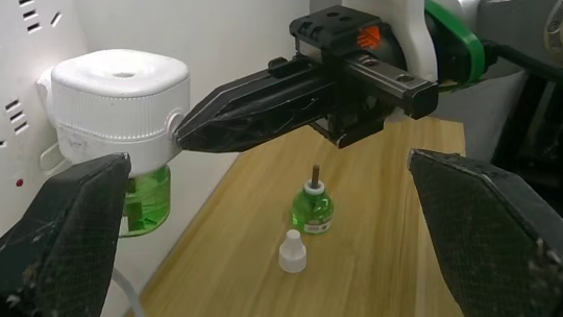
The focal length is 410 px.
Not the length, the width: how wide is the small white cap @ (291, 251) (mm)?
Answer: 25 millimeters
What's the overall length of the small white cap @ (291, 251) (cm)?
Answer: 4.2 centimeters
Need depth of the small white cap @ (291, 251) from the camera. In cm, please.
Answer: 38.3 centimeters
